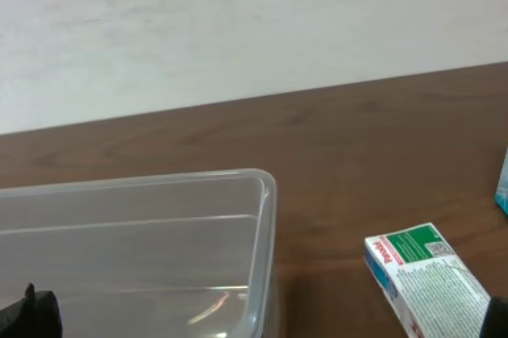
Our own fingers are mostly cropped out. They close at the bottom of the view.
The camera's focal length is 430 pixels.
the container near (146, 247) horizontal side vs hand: left
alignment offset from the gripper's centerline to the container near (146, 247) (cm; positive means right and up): (-8.8, -10.2)
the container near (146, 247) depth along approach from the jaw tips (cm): 18.0
